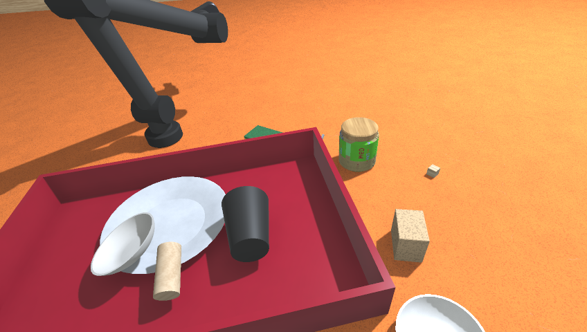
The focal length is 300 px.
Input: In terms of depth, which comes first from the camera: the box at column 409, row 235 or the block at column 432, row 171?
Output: the box
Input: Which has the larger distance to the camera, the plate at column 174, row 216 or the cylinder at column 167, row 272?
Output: the plate
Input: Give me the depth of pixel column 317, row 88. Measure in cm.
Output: approx. 101 centimeters
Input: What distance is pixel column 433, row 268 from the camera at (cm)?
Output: approx. 47 centimeters
